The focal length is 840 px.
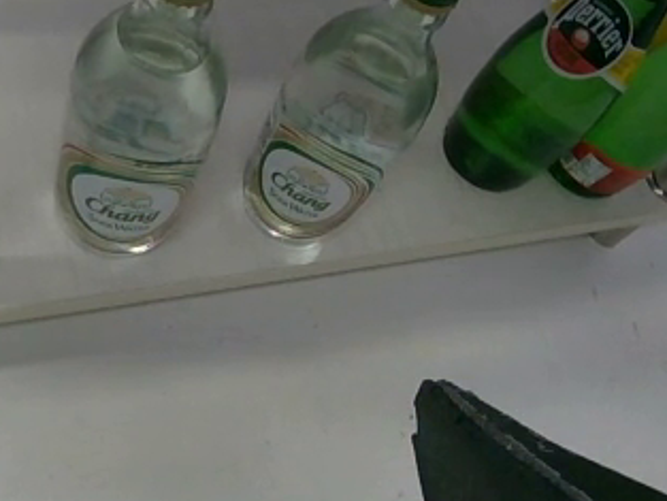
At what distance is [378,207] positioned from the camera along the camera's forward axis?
48.8 centimetres

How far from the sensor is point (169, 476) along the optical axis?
0.432m

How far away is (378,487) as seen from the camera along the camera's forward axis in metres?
0.476

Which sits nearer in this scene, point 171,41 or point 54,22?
point 171,41

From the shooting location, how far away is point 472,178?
0.517 metres

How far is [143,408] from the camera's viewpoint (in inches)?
17.50

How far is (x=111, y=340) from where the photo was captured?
45.7cm

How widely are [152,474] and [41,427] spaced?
0.064 metres

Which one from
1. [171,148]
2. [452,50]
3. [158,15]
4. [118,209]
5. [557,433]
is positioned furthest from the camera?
[452,50]

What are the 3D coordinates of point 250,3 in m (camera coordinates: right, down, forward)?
(-0.053, -0.155, 0.529)

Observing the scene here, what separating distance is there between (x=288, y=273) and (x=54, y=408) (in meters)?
0.145

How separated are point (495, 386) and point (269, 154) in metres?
0.228

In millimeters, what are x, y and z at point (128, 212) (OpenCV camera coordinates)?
(-91, -17, 366)

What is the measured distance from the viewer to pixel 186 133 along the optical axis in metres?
0.334

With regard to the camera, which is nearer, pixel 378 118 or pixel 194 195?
pixel 378 118

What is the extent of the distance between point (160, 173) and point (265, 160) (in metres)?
0.078

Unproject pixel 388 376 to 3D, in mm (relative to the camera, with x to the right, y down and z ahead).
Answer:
(32, 77, 514)

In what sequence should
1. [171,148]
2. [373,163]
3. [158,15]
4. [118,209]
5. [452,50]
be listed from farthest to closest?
[452,50]
[373,163]
[118,209]
[171,148]
[158,15]

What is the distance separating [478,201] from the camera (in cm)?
52.0

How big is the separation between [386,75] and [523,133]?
0.148 metres

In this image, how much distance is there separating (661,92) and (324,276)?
21.1 cm

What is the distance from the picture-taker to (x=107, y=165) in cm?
33.8

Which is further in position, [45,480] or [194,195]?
[194,195]
